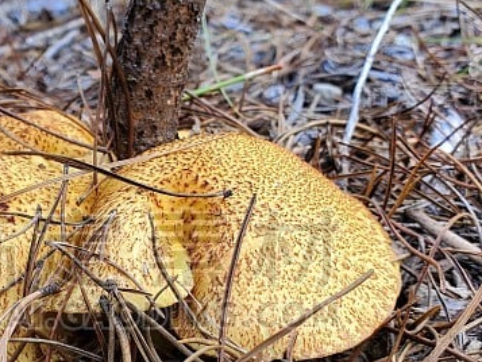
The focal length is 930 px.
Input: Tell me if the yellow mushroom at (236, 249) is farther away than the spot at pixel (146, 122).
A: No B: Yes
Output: A
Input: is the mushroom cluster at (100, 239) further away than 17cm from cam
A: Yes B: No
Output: A
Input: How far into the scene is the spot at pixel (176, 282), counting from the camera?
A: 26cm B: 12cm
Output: A
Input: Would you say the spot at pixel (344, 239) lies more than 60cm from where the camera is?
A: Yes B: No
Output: B
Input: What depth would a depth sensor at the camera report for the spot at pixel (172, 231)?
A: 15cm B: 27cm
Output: B
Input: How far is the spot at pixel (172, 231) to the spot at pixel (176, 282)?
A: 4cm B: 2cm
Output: B
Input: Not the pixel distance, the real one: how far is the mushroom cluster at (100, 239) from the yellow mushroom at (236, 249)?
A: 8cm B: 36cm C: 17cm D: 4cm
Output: D
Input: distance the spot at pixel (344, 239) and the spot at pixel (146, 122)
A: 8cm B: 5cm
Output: A
